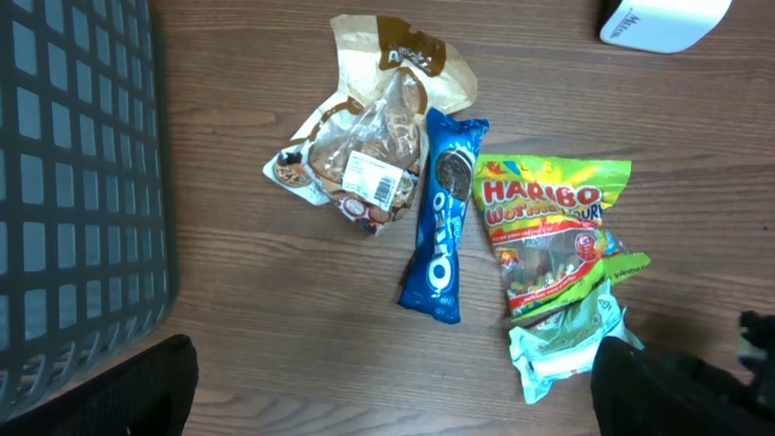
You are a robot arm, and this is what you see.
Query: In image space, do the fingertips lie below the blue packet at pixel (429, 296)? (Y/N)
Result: Y
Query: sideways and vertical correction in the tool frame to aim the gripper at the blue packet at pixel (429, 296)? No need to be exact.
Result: right by 0.04 metres and down by 0.15 metres
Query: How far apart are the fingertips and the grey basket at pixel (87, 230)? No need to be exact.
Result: about 0.25 metres
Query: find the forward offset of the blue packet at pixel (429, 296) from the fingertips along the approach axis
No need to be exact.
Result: about 0.22 metres
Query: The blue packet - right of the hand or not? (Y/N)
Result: Y
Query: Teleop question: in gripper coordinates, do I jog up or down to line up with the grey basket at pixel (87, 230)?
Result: down
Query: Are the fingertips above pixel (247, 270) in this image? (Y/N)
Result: N
